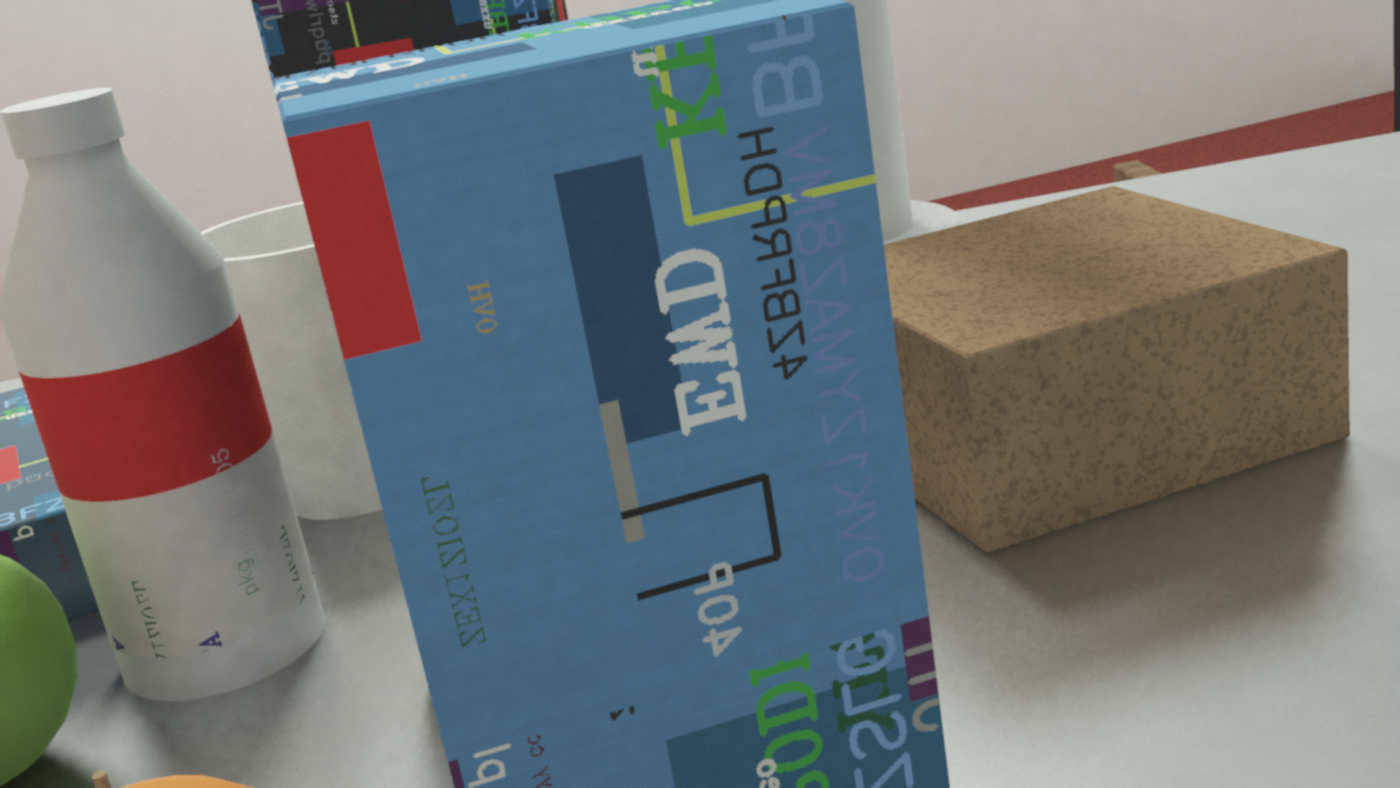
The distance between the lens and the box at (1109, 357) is 17.8in.
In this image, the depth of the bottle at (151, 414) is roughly 16.7in.
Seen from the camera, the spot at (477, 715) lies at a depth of 11.4in.
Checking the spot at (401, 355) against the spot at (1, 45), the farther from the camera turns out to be the spot at (1, 45).
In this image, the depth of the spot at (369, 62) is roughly 11.9in.
